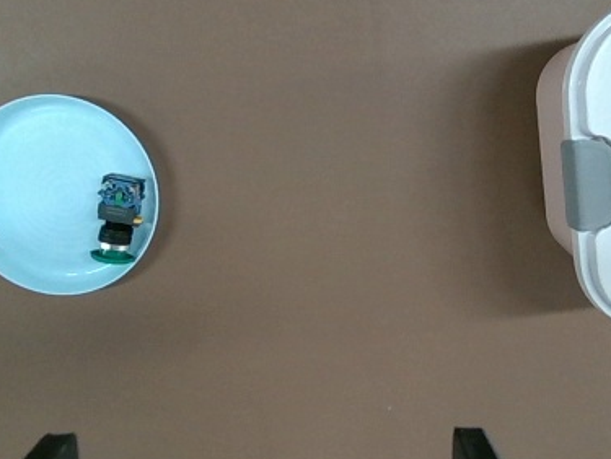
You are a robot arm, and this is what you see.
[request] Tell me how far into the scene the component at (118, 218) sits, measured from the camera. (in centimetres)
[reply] 56.2 centimetres
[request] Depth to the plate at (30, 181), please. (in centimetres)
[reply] 58.7 centimetres
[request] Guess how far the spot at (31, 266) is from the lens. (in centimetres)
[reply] 60.3 centimetres
